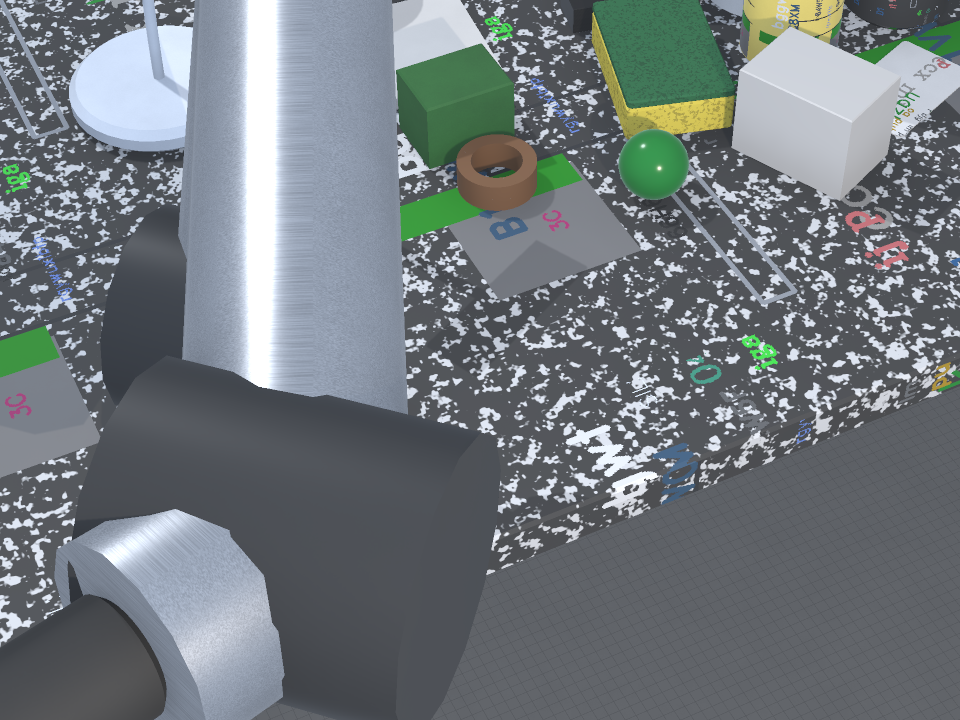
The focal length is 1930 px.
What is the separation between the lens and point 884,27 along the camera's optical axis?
1292 mm

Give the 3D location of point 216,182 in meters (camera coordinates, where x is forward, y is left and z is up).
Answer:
(0.723, 0.099, 0.067)

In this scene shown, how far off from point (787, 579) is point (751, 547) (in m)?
0.048

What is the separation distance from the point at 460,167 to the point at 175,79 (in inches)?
8.09

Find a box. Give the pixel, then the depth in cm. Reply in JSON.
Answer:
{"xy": [815, 112], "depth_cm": 114.6}

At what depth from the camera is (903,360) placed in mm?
1086

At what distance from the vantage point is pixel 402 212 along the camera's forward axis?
3.864 ft

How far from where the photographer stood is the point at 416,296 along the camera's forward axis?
3.700 ft

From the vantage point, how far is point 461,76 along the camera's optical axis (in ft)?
3.904

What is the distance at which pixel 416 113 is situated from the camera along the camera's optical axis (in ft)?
3.900

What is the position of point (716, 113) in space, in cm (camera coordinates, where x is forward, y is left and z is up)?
(121.4, -14.9, 15.5)

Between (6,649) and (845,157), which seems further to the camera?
(845,157)

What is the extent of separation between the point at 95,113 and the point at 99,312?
0.162m

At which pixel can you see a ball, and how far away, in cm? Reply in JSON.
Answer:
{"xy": [653, 164], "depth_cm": 115.0}

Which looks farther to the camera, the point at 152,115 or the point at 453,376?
the point at 152,115

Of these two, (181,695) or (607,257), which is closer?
(181,695)

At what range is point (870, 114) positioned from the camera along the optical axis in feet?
3.770

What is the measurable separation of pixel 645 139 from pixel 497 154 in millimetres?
98

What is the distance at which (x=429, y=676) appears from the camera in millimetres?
652
